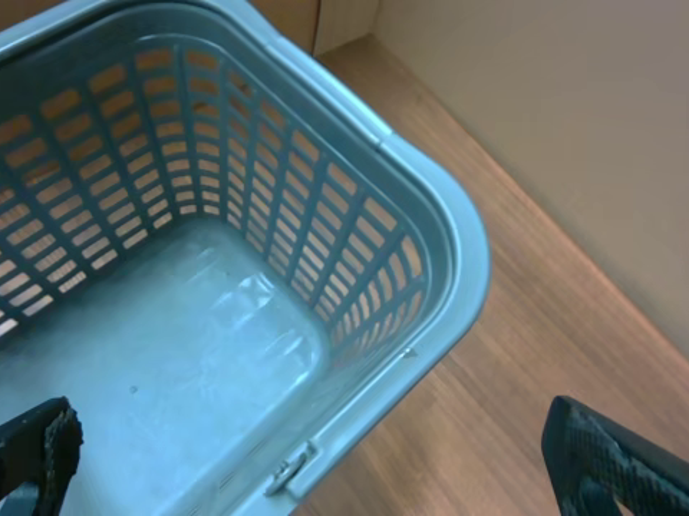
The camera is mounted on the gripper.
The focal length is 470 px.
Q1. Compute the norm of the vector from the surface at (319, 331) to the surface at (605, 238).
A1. approximately 38.4 centimeters

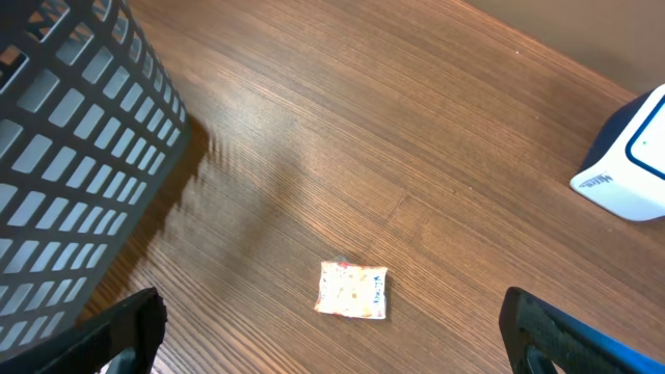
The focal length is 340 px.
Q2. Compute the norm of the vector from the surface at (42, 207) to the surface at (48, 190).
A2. approximately 1.4 centimeters

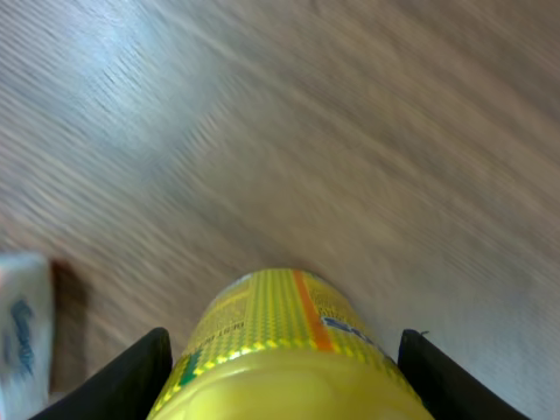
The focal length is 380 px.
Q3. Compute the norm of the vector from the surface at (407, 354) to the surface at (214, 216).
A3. approximately 7.8 centimeters

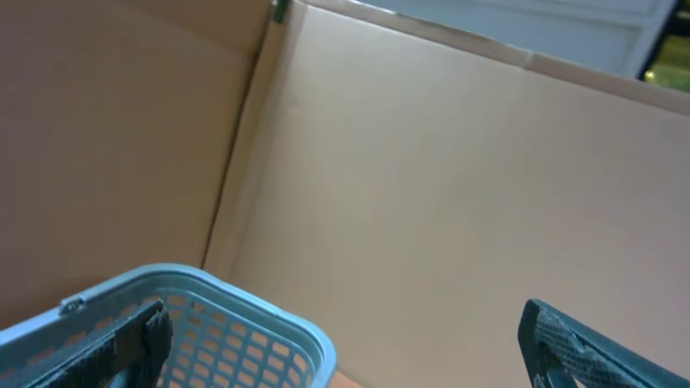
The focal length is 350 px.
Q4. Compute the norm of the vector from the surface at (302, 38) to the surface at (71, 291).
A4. approximately 67.2 centimeters

